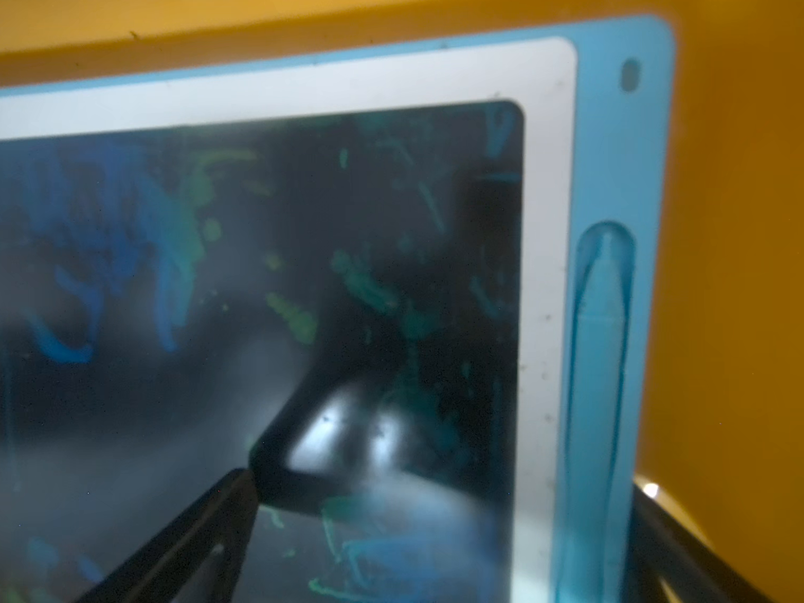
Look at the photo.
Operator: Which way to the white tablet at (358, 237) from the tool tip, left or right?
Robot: Left
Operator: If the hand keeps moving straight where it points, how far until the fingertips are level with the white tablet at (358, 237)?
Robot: 1.4 centimeters
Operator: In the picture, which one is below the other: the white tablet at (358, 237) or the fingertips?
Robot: The fingertips
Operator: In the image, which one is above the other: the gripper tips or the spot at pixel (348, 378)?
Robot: The spot at pixel (348, 378)
